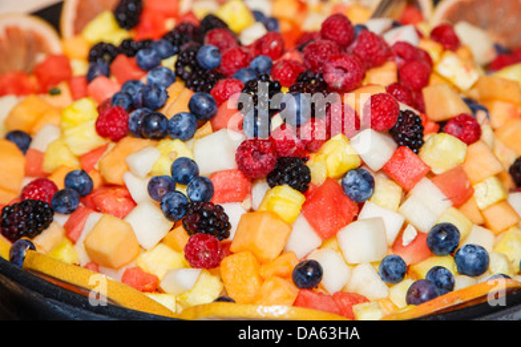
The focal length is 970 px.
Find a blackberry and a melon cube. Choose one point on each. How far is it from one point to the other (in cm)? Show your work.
Blackberry: at (206, 220), depth ≈ 45.5 cm
Melon cube: at (112, 242), depth ≈ 45.8 cm
Offset across the image ≈ 4.6 cm
Depth offset = 45.8 - 45.5 = 0.3 cm
Distance = √(offset across the image² + depth offset²) = √(4.6² + 0.3²) = 4.6 cm
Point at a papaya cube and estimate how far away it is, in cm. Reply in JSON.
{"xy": [261, 234], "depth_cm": 45.1}
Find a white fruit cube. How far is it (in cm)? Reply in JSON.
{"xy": [363, 241], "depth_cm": 45.8}
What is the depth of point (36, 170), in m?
0.524
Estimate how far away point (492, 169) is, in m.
0.496
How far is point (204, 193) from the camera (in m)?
0.468
